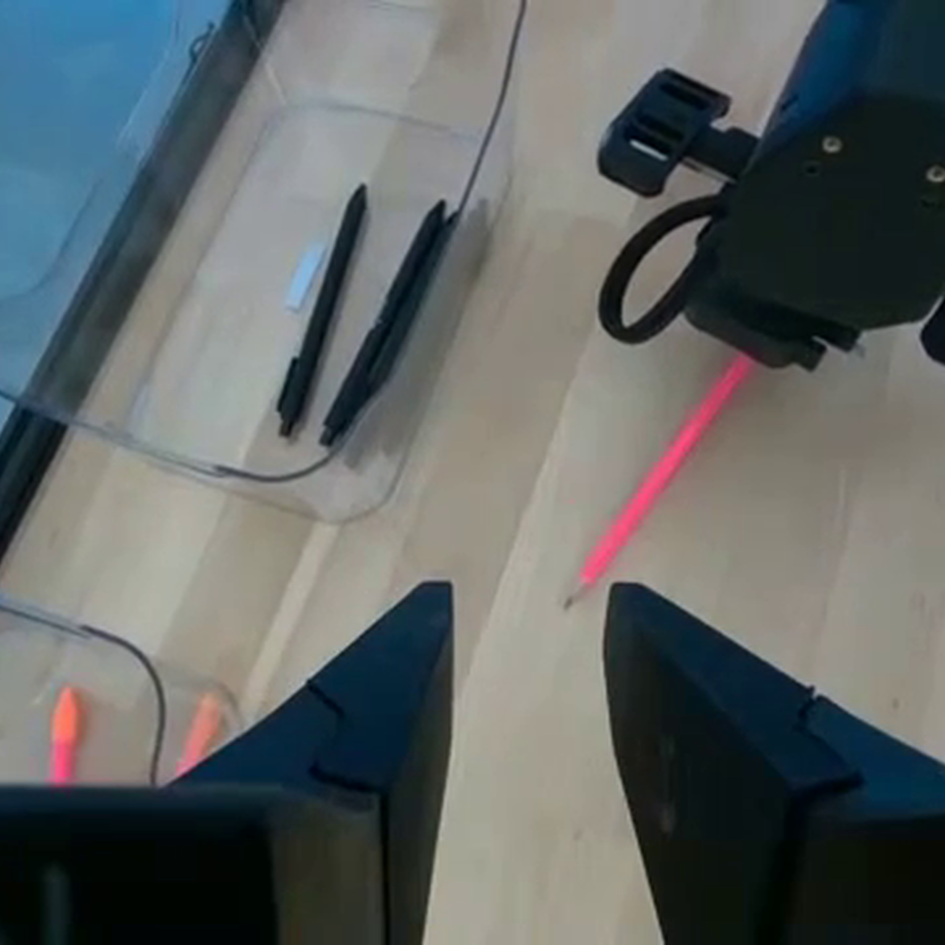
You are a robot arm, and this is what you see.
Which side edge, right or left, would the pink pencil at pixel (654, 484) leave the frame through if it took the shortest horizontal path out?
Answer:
right
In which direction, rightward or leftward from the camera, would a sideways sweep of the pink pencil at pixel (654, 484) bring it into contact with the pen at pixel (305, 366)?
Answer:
leftward
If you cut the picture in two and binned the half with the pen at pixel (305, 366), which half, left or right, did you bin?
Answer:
left
